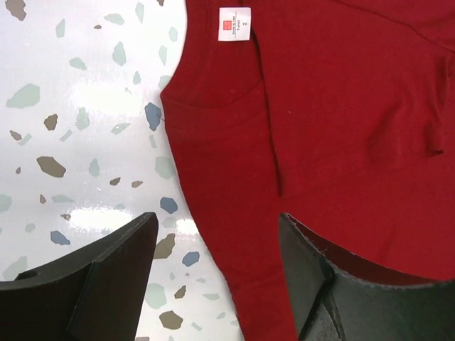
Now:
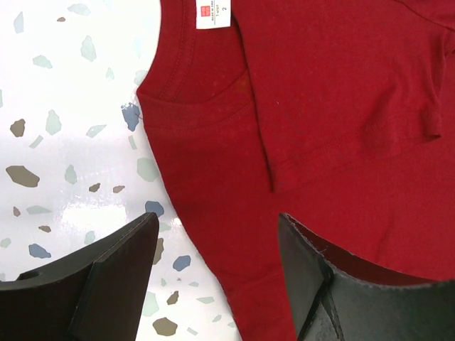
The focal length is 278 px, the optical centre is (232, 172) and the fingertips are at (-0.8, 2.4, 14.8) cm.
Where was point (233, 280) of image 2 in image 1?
[239, 278]
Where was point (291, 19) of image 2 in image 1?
[305, 36]
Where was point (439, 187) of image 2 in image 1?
[441, 201]
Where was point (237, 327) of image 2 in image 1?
[239, 326]
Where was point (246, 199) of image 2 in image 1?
[255, 201]
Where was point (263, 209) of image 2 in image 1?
[271, 211]
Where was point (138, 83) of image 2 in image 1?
[162, 87]
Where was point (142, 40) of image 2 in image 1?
[168, 49]
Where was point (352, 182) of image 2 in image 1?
[357, 191]
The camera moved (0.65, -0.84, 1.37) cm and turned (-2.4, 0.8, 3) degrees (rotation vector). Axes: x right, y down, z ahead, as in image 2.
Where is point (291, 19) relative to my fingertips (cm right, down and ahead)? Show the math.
In image 1: (305, 36)
Lens distortion: small
With the camera's turn undone = (305, 36) rotated by (2.4, -0.8, -3) degrees = (295, 18)
Disparity in x = 295 - 291 = 4 px, too small to triangulate
Depth by eye ≈ 21.9 cm
Right of the camera ≈ 4.7 cm
Down from the camera ≈ -12.2 cm
Offset = (right, down, depth) - fingertips = (4.7, -12.2, 21.9) - (-0.8, 2.4, 14.8) = (5.5, -14.6, 7.1) cm
Between the fingers? no
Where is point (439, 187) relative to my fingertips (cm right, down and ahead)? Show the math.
In image 1: (441, 201)
Lens distortion: small
With the camera's turn undone = (441, 201) rotated by (2.4, -0.8, -3) degrees = (435, 178)
Disparity in y = 178 - 187 = -9 px, too small to triangulate
Depth by eye ≈ 28.5 cm
Right of the camera ≈ 21.6 cm
Down from the camera ≈ 1.6 cm
Offset = (right, down, depth) - fingertips = (21.6, 1.6, 28.5) - (-0.8, 2.4, 14.8) = (22.4, -0.8, 13.7) cm
Between the fingers? no
